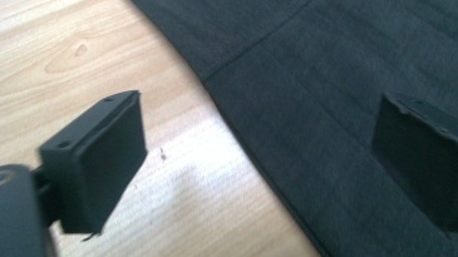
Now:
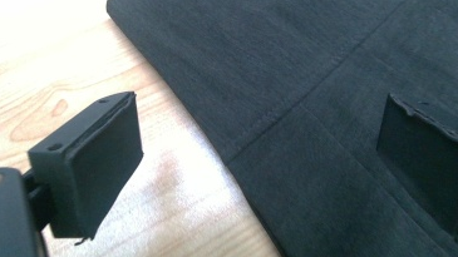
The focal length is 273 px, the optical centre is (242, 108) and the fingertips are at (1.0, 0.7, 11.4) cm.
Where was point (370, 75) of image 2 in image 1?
[312, 25]
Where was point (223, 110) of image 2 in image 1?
[202, 48]
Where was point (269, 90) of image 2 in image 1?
[235, 35]
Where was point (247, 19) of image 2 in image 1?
out of view
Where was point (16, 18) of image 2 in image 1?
out of view
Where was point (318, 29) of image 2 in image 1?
out of view
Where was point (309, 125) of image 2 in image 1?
[263, 58]
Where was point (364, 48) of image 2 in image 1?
[309, 7]
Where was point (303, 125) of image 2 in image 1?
[259, 58]
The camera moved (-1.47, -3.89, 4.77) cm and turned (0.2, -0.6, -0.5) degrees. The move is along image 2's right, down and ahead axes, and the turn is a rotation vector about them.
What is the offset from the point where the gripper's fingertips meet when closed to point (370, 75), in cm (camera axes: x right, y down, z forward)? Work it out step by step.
In image 1: (312, 25)
Lens distortion: small
With the camera's turn undone = (312, 25) rotated by (-0.2, 0.6, 0.5) degrees = (316, 26)
Shift in x = 316 - 370 = -54 px
Pixels from centre = 316 - 242 = 74 px
Depth = (focal length × move right - pixels from centre × move ahead) / shift = (273 × (-1.47) - 74 × 4.77) / (-54) = (-401.31 - 352.98) / (-54) = -754.29 / (-54) = 14.0 cm
Right of the camera = (x - centre x) × depth / focal length = (370 - 242) × 14.0 / 273 = 6.6 cm
Down from the camera = (y - centre y) × depth / focal length = (75 - 108) × 14.0 / 273 = -1.7 cm
From the fingertips = (right, down, depth) - fingertips = (6.6, -1.7, 14.0) - (1.0, 0.7, 11.4) = (5.6, -2.4, 2.6) cm
Between the fingers? no
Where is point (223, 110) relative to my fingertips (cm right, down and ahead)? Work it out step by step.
In image 1: (202, 48)
Lens distortion: small
With the camera's turn undone = (202, 48) rotated by (-0.2, 0.6, 0.5) degrees = (205, 49)
Shift in y = 49 - 110 = -61 px
Pixels from centre = 49 - 108 = -59 px
Depth = (focal length × move down - pixels from centre × move ahead) / shift = (273 × (-3.89) - (-59) × 4.77) / (-61) = (-1061.97 - (-281.43)) / (-61) = -780.54 / (-61) = 12.8 cm
Right of the camera = (x - centre x) × depth / focal length = (223 - 242) × 12.8 / 273 = -0.9 cm
Down from the camera = (y - centre y) × depth / focal length = (110 - 108) × 12.8 / 273 = 0.1 cm
From the fingertips = (right, down, depth) - fingertips = (-0.9, 0.1, 12.8) - (1.0, 0.7, 11.4) = (-1.9, -0.6, 1.4) cm
Between the fingers? no
